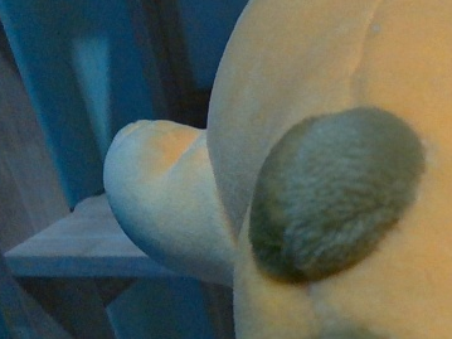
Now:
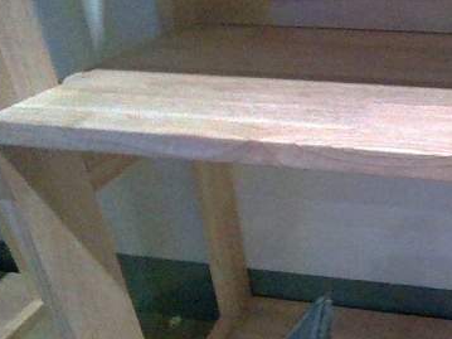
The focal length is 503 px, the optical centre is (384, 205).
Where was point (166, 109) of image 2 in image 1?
hidden
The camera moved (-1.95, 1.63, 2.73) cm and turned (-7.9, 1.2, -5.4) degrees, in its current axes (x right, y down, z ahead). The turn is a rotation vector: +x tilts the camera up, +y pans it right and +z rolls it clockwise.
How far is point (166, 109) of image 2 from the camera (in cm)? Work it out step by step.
Match in image 1: hidden, so can't triangulate
Estimated depth ~ 33.0 cm
